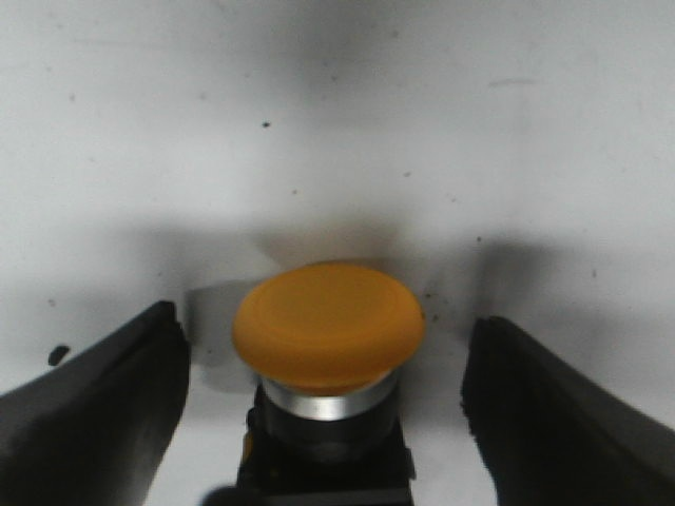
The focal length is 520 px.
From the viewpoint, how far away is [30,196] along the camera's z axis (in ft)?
0.359

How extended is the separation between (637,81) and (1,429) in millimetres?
127

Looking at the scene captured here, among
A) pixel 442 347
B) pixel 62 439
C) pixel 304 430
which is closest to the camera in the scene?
pixel 62 439

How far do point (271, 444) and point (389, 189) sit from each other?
59 millimetres

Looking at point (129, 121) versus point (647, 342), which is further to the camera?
point (647, 342)

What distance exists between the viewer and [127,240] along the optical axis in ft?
0.372

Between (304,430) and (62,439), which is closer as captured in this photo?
(62,439)

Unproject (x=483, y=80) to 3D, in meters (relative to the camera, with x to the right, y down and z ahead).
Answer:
(0.030, -0.031, 0.107)

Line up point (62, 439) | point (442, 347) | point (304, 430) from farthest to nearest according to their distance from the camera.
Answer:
point (442, 347), point (304, 430), point (62, 439)

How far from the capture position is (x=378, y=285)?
0.106m

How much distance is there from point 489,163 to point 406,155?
0.060 ft

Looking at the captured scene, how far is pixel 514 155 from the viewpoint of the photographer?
112 mm

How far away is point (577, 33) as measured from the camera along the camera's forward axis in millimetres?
105

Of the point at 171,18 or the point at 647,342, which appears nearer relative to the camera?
the point at 171,18

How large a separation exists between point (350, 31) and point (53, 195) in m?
0.070

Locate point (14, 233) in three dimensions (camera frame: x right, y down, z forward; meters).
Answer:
(-0.069, 0.001, 0.112)

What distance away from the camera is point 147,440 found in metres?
0.097

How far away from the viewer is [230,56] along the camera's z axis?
0.103 m

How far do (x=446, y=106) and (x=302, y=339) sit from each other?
0.185ft

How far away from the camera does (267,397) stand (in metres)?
0.102

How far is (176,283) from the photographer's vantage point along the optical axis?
0.117 m

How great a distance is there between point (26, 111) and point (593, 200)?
121mm

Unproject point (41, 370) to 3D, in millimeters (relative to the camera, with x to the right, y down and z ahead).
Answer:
(-69, 33, 122)
